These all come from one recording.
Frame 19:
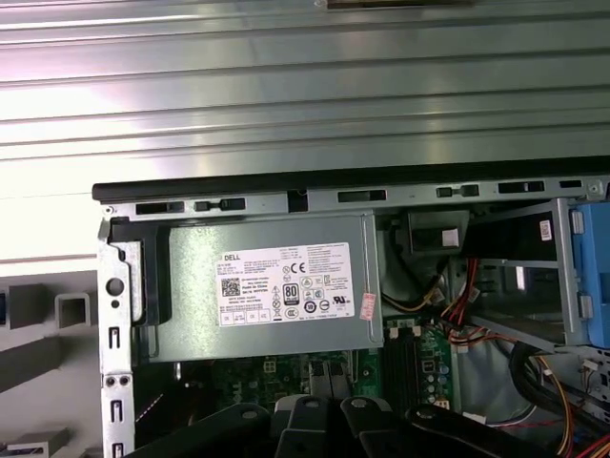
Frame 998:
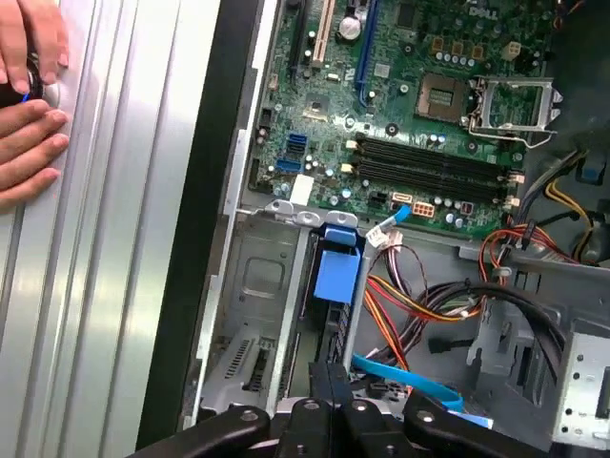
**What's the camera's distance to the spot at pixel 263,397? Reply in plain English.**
Seen from the camera, the spot at pixel 263,397 lies at a depth of 227mm.

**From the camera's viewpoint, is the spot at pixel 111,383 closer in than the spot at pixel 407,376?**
no

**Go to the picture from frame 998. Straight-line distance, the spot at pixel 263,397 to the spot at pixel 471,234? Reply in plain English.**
In the real scene, the spot at pixel 263,397 and the spot at pixel 471,234 are separated by 235mm, point to point.

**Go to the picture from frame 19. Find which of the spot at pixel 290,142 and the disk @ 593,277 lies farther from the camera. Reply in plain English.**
Of the spot at pixel 290,142 and the disk @ 593,277, the more distant from the viewpoint is the spot at pixel 290,142.

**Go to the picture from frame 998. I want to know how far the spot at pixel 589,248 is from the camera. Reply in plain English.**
The camera is separated from the spot at pixel 589,248 by 352mm.

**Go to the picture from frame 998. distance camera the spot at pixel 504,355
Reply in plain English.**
The depth of the spot at pixel 504,355 is 304mm.

